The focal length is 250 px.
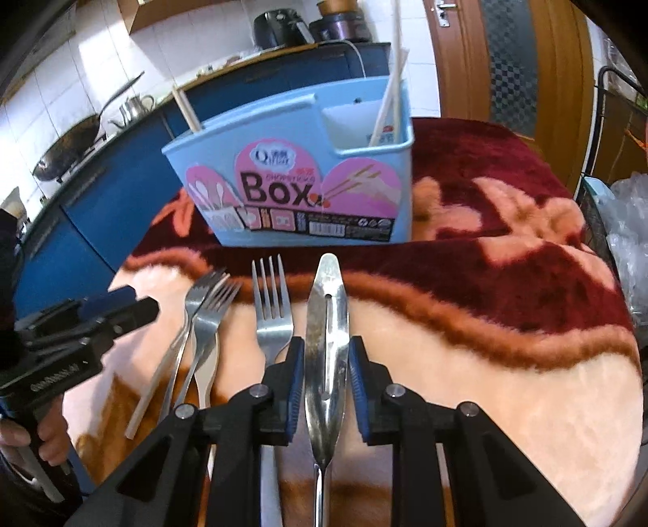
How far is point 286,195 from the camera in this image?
163 mm

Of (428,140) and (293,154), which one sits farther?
(428,140)

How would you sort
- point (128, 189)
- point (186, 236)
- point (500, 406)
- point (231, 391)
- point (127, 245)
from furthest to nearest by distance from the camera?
point (127, 245) → point (128, 189) → point (186, 236) → point (231, 391) → point (500, 406)

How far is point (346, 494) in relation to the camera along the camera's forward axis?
8.7 cm

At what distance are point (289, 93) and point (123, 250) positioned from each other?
696mm

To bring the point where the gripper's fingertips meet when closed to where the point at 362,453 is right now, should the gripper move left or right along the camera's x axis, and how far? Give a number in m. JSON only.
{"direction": "right", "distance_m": 0.017}

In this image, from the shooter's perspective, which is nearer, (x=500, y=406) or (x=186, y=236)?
(x=500, y=406)

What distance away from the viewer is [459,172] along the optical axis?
217 mm

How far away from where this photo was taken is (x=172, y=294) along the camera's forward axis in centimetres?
20.5

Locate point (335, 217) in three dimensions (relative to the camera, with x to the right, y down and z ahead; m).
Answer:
(0.008, -0.045, 0.170)

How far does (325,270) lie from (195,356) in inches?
4.31

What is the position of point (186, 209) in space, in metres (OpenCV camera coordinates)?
(-0.203, -0.106, 0.315)

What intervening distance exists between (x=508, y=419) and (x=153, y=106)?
1.318m

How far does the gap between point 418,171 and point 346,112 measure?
0.111m

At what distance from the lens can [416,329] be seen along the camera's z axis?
132mm

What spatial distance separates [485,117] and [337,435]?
4.676 ft

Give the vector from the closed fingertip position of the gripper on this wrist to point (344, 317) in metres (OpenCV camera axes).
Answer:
(0.009, -0.018, -0.001)

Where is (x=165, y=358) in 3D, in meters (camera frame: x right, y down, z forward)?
(-0.124, 0.060, 0.158)

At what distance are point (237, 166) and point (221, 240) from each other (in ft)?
0.333

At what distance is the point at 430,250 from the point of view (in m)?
0.164

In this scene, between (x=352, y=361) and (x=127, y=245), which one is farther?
(x=127, y=245)

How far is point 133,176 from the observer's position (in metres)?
0.490

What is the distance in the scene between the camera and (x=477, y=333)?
12.0 cm

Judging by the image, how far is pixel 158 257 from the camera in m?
0.258

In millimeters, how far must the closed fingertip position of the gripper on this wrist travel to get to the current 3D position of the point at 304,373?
22

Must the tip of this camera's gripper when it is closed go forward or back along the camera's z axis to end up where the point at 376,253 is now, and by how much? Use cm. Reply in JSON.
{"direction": "forward", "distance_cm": 4.5}

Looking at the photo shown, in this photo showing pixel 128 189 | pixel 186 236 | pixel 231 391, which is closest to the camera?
pixel 231 391
